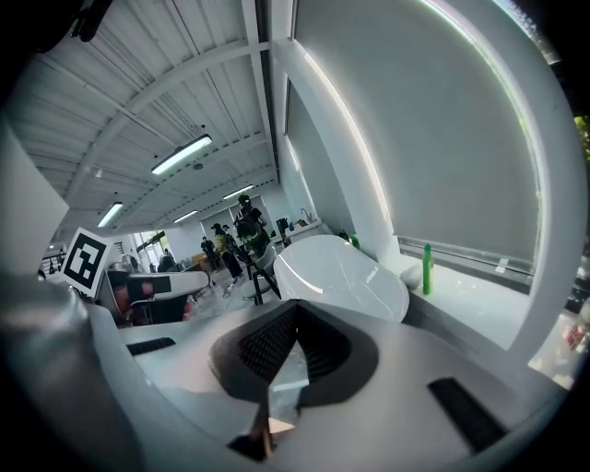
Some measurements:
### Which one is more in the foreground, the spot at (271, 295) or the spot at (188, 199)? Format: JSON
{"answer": "spot at (271, 295)"}

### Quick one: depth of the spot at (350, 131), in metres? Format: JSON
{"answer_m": 0.74}

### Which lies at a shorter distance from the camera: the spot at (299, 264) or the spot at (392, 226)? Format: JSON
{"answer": "spot at (392, 226)"}

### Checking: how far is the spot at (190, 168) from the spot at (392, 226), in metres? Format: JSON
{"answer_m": 3.84}

